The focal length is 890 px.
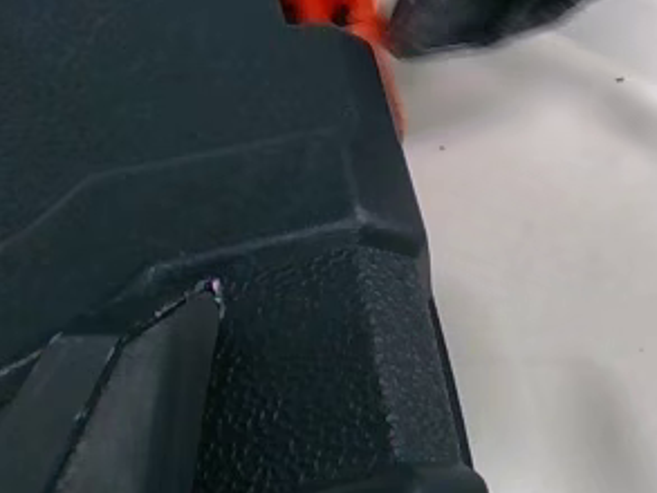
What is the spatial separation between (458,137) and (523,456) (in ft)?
0.236

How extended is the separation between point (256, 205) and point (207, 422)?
2.9 centimetres

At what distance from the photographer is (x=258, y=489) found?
0.095 metres

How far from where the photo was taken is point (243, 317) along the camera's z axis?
0.106 metres

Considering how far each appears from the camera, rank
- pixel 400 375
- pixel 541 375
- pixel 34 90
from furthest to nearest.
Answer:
pixel 541 375
pixel 34 90
pixel 400 375

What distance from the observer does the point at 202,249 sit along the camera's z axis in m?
0.112

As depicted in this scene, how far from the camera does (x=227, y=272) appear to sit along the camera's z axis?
11.0cm

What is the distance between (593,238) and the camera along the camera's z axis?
0.173 m

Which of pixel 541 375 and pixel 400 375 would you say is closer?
pixel 400 375

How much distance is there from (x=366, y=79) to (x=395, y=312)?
0.125 ft

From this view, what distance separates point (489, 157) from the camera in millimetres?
186

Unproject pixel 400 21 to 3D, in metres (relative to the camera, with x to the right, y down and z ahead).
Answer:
(0.013, -0.041, 0.159)

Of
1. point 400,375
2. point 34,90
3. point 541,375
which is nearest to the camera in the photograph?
point 400,375

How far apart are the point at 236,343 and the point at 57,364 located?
2.7cm

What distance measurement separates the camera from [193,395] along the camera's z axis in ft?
0.321

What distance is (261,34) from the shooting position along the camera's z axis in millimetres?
130

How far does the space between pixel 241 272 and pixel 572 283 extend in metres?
0.082

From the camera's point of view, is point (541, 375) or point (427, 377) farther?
point (541, 375)

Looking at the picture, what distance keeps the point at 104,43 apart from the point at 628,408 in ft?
0.349

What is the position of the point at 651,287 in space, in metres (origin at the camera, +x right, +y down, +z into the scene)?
(0.063, 0.008, 0.166)

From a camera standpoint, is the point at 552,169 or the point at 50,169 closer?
the point at 50,169

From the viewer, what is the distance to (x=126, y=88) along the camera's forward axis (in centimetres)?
12.7

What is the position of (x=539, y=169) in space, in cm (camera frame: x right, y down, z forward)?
(4.5, -1.6, 18.4)
